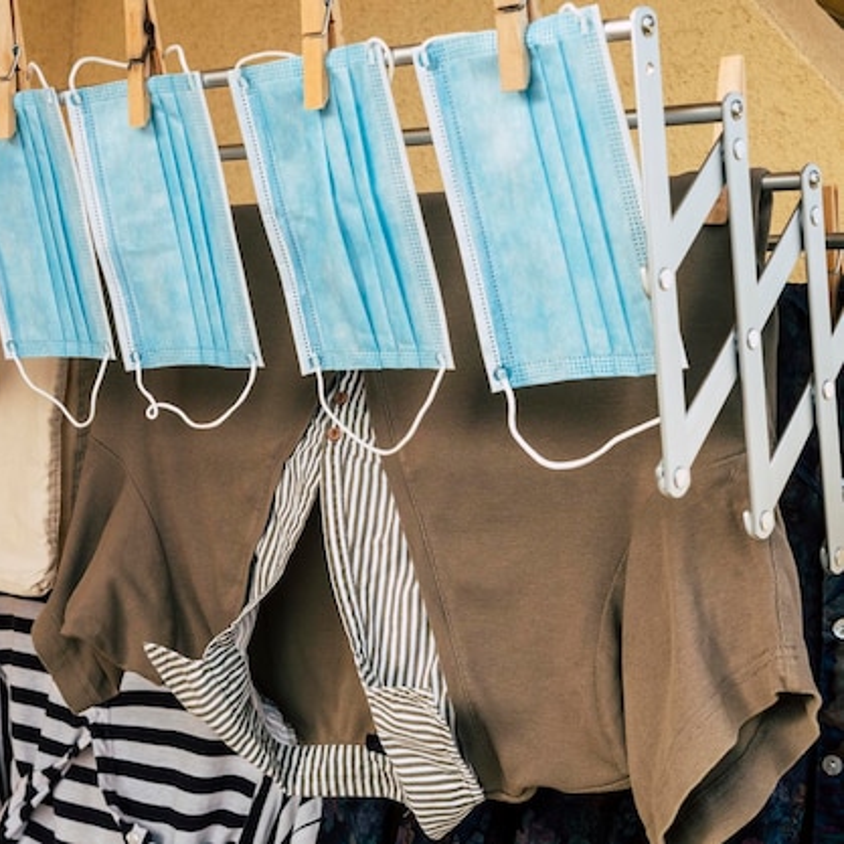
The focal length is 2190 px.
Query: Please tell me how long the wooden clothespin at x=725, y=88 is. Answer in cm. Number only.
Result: 8.2
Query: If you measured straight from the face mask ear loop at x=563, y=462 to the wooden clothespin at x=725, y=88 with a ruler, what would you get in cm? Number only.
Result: 20.2
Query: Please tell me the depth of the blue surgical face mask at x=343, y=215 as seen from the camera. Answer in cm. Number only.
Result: 109.3
